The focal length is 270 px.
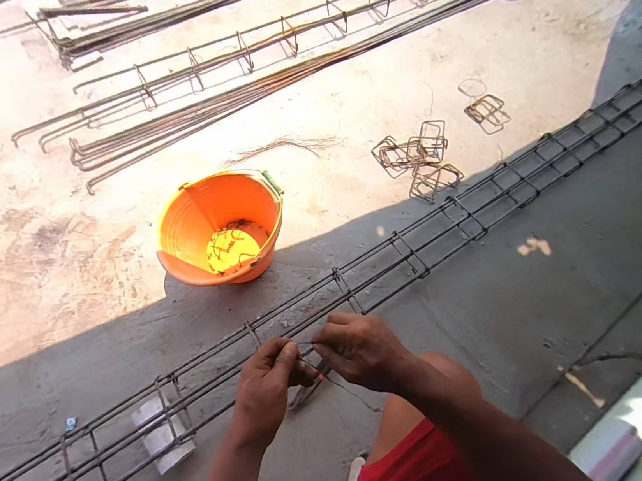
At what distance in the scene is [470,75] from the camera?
1.222m

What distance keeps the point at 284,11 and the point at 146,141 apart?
37.39 inches

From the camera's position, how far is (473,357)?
774mm

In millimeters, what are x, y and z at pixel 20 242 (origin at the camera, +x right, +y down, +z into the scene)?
(-980, 7, 896)

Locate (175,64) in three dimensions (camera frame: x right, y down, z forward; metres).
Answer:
(-0.622, -0.751, 1.171)

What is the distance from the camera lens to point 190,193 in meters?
0.708

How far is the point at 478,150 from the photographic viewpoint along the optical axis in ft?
3.352

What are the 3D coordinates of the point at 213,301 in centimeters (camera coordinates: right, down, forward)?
(-31.7, 18.1, 80.9)

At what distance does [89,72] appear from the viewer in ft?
3.984

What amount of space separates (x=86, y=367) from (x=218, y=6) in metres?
1.624

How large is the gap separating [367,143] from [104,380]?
1.120 meters

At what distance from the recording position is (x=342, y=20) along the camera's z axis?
129.7 cm

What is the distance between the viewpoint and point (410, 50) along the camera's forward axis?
4.207 feet

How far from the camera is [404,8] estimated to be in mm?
1408

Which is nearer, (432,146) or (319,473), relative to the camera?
(319,473)

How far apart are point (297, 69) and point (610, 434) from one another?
1.614 m

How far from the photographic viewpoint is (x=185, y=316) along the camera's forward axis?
79.7 cm

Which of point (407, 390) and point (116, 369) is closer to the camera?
point (407, 390)

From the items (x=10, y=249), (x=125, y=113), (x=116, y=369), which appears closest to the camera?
(x=116, y=369)

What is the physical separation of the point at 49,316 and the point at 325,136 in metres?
1.053

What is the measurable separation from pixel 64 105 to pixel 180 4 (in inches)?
30.32

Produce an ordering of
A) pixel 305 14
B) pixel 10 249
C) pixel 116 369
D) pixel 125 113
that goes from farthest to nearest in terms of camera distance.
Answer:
pixel 305 14 > pixel 125 113 > pixel 10 249 > pixel 116 369
